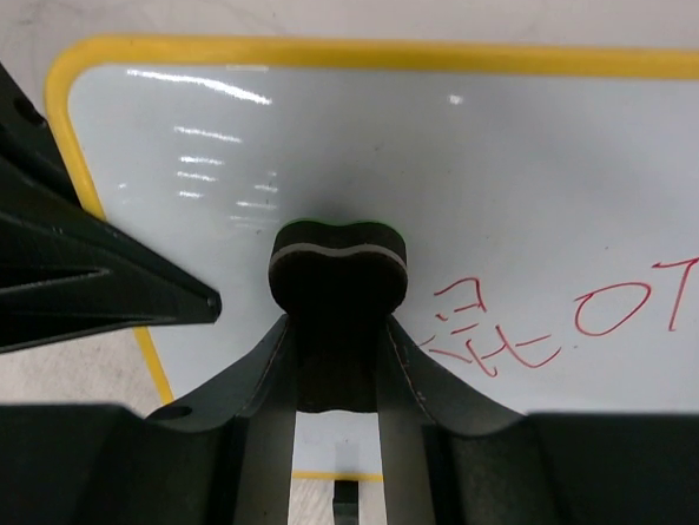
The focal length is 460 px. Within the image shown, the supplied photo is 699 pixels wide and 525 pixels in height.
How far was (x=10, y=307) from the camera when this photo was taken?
0.142 meters

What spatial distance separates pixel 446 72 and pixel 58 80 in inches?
3.81

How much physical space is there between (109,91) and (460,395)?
0.110m

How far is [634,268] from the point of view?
0.153 m

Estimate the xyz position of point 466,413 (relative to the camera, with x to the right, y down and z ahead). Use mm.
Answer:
(19, 24, 73)

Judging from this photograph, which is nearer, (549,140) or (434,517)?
(434,517)

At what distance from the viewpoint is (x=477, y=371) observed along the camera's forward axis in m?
0.180

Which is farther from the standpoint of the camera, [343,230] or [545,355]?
[545,355]

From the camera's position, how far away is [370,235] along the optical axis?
0.131m

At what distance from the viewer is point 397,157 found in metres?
0.128

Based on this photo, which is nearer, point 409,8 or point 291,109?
point 291,109

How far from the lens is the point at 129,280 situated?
14.1cm

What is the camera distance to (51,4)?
274 mm

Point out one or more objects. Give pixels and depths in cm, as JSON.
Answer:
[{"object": "black eraser", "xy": [337, 263], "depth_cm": 12.4}, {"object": "red writing", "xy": [580, 315], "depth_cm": 16.4}]

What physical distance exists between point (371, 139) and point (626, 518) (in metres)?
0.108

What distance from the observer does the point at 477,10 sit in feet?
0.907

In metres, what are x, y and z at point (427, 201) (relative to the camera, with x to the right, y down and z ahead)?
(0.023, -0.018, 0.135)

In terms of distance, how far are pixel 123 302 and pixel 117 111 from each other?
6.0 centimetres
